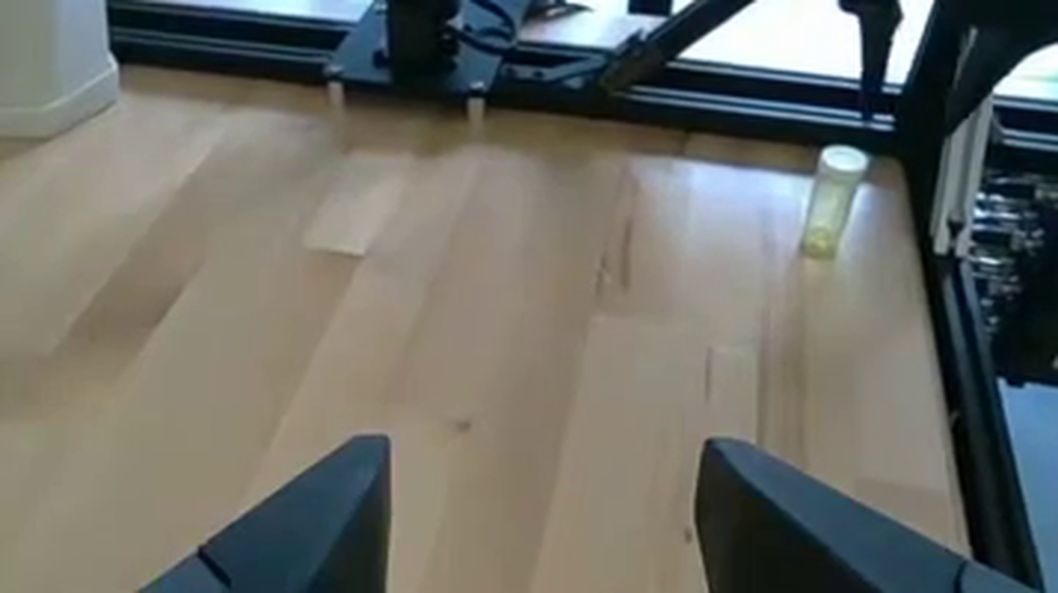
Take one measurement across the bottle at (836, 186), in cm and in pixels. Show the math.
Actual span: about 6.6 cm
Edges: (820, 255), (846, 149)
Apparent span = sqrt((846 - 820)^2 + (255 - 149)^2) = 109 px
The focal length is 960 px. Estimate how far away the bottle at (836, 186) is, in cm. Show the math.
Distance from the camera = focal length * actual span / apparent span = 960 * 6.6 / 109 = 58.1 cm
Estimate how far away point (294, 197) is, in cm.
64.0
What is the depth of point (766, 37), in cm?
77.9
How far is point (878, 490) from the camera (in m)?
0.460
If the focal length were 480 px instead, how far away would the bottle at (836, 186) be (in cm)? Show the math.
Distance from the camera = focal length * actual span / apparent span = 480 * 6.6 / 109 = 29.1 cm
